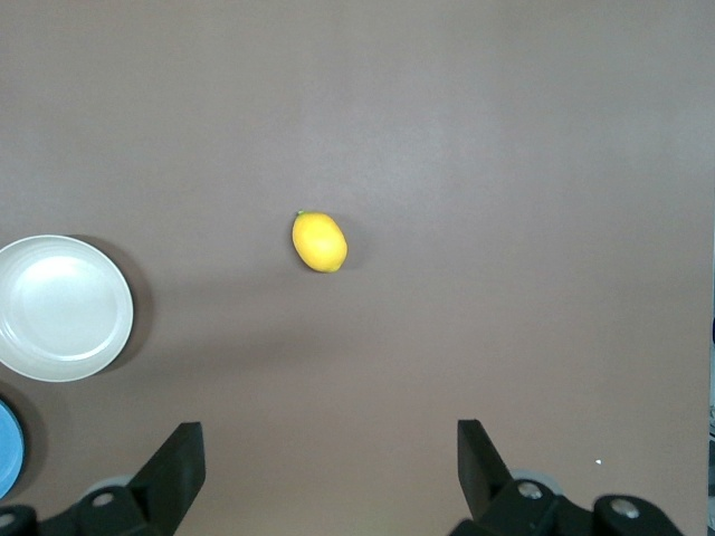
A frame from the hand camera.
the lemon left/right of gripper: left
fingertip advance needed to reach the lemon (inches): 15.5
